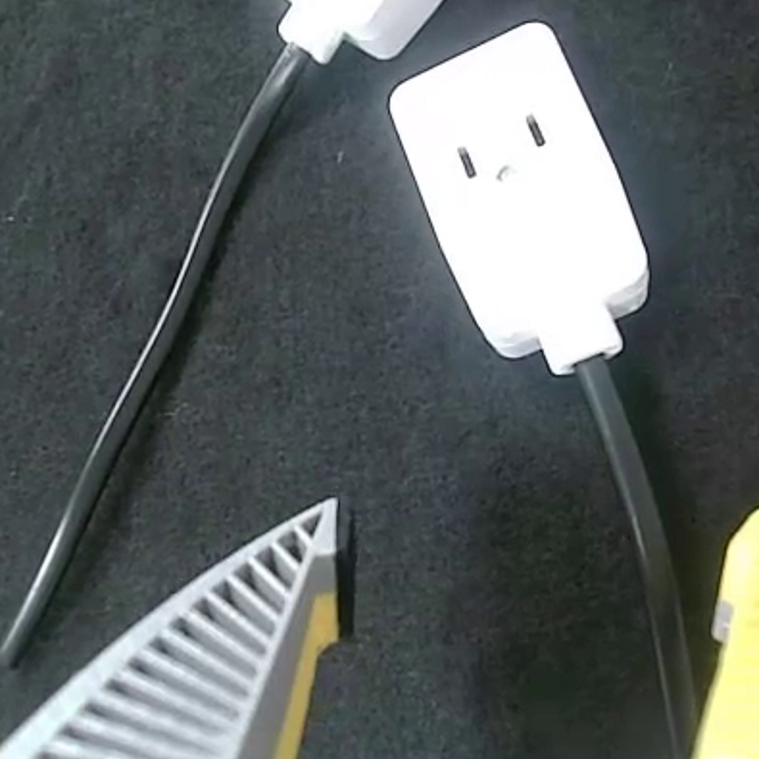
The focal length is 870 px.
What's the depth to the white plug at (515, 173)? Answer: 143 mm.
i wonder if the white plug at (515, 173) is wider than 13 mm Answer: Yes.
